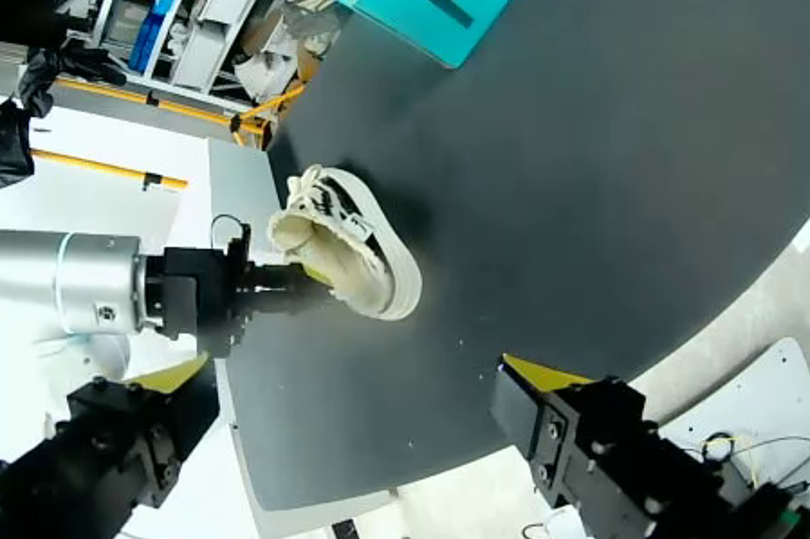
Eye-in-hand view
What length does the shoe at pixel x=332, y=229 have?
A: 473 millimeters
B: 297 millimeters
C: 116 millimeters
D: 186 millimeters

D

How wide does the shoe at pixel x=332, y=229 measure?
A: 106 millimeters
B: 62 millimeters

A

